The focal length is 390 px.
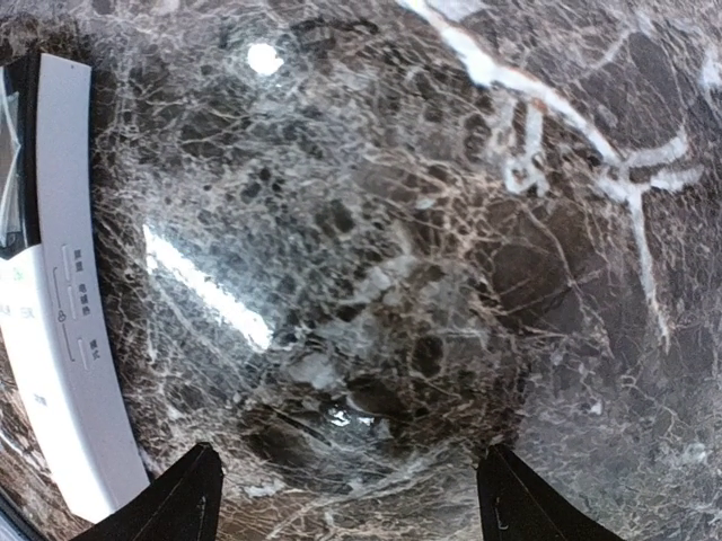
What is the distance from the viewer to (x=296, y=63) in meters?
0.08

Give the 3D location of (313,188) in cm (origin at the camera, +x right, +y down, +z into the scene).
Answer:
(-0.8, -1.9, 8.7)

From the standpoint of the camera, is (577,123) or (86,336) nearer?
(577,123)

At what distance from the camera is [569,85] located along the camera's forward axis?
7.2 cm

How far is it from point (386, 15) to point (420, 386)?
9.0 centimetres

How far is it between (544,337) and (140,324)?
11.1 centimetres

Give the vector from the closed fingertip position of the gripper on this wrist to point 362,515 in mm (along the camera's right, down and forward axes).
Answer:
(4, 25, 12)

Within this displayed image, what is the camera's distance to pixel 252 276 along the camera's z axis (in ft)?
0.31

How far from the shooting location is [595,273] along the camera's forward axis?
8.0 centimetres

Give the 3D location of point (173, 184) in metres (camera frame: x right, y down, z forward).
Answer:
(-0.046, -0.023, 0.092)

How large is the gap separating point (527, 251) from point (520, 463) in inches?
1.97

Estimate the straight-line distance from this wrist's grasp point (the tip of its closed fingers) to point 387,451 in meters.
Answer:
0.01

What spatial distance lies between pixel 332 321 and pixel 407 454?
0.144ft

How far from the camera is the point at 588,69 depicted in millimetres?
70

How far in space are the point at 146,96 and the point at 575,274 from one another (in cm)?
11.9

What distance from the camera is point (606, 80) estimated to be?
70 millimetres

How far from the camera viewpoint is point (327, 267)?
9.0 centimetres

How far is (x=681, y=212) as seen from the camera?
0.07 meters

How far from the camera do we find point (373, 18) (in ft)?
0.25

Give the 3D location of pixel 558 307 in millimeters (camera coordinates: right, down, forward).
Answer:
(50, 9, 84)

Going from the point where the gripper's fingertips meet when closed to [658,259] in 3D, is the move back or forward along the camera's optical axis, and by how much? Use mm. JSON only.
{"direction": "back", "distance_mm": 17}

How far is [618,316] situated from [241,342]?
9.8 centimetres

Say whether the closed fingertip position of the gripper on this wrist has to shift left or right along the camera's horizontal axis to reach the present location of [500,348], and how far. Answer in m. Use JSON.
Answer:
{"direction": "right", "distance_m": 0.036}
